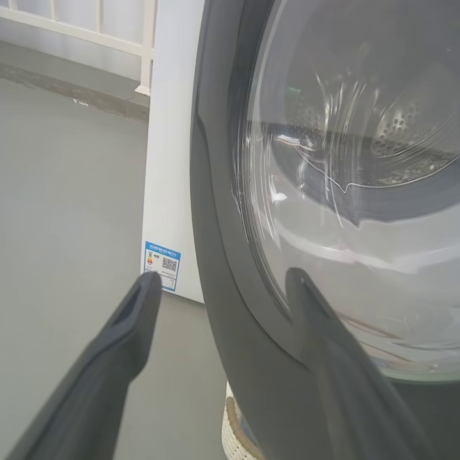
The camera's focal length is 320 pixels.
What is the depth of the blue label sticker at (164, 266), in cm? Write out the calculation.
Real size ~ 6.1 cm
Endpoints: (144, 263), (178, 269)
Size in the image = sqrt((178 - 144)**2 + (269 - 263)**2) = 35 px
Depth = focal length * real size / size in the image = 320 * 6.1 / 35 = 55.8 cm
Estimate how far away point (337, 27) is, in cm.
32.4
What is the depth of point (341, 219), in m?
0.45
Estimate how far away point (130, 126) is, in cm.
112.3
